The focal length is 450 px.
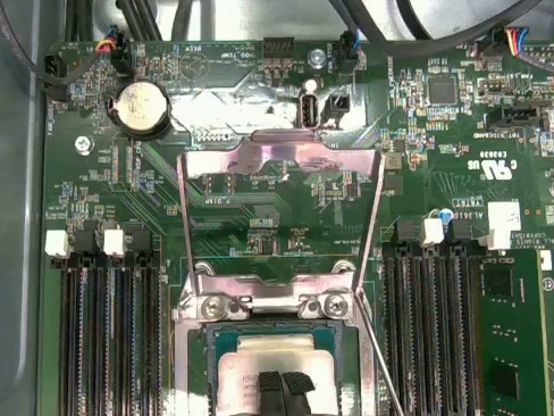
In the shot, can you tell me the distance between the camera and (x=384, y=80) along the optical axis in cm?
19.0

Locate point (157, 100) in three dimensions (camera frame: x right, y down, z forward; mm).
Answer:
(-47, -42, 175)

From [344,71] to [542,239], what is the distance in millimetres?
105

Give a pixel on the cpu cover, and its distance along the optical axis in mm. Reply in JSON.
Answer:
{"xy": [285, 149], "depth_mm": 130}

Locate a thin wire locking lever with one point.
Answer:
[379, 357]

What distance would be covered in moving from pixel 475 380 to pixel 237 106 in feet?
0.461

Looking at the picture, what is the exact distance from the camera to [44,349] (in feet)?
0.537

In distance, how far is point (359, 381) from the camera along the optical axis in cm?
17.0

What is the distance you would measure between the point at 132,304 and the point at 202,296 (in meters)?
0.027

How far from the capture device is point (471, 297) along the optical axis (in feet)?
0.575

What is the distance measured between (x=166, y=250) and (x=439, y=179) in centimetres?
11.3

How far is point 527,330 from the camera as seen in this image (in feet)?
0.495

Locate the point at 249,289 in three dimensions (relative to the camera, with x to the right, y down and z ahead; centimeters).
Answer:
(-1.1, 3.1, 17.1)

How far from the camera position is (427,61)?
7.59 inches

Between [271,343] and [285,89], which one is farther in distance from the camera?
[285,89]

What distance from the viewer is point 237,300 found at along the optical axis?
168mm

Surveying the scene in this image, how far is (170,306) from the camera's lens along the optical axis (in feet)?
0.557
